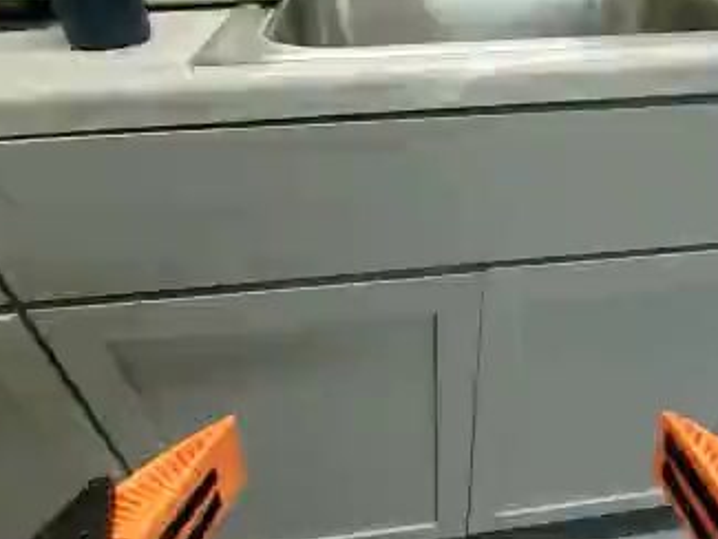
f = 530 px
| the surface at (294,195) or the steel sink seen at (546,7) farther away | The steel sink seen at (546,7). |
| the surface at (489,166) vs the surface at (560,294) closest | The surface at (489,166). |
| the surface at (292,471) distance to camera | 0.711m. |
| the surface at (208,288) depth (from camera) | 0.558m. |
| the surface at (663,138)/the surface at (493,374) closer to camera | The surface at (663,138). |
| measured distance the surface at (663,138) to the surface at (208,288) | 0.461m. |
